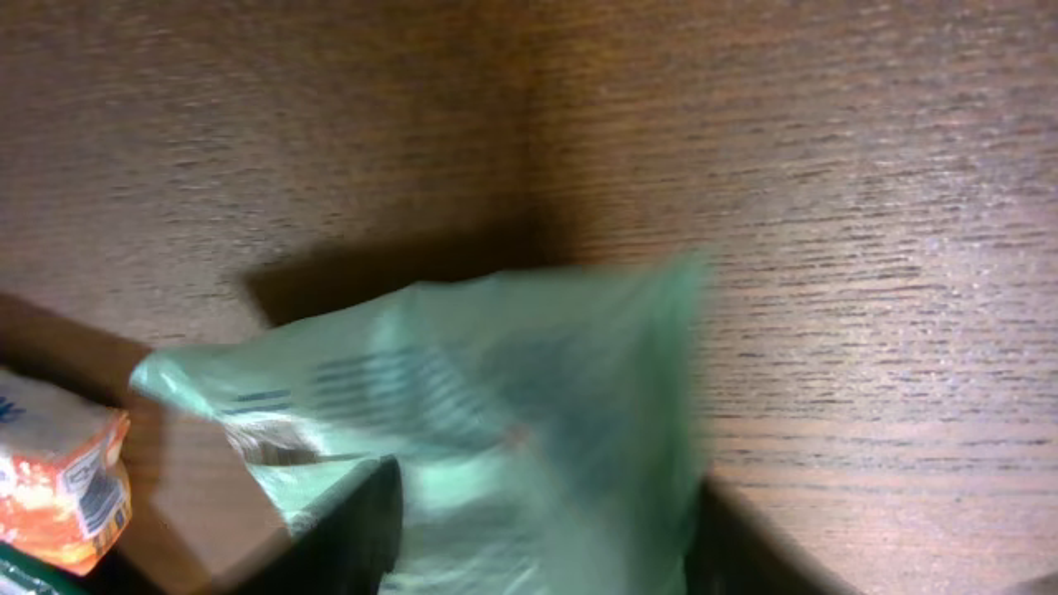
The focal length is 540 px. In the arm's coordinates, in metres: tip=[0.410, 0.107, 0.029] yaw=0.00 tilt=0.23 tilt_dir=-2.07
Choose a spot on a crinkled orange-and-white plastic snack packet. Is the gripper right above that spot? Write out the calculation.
Crinkled orange-and-white plastic snack packet: pixel (63, 480)
Where the gripper would land: (530, 441)
Gap right in the image ~ -0.123 m
Gap up in the image ~ -0.038 m
Image right, in the arm's axes = (cos(yaw), sin(yaw)) = (cos(0.00), sin(0.00)) = (1.000, 0.000)
Image up, in the arm's axes = (-sin(yaw), cos(yaw)) = (0.000, 1.000)
Move = gap right * image right + gap up * image up = -0.123 * (1.000, 0.000) + (-0.038) * (0.000, 1.000) = (-0.123, -0.038) m
New position = tip + move = (0.410, 0.107) + (-0.123, -0.038) = (0.287, 0.069) m
Length of the move = sqrt((-0.123)**2 + (-0.038)**2) = 0.129 m
Lined up (within 0.02 m)? 0.129 >= 0.02, so no
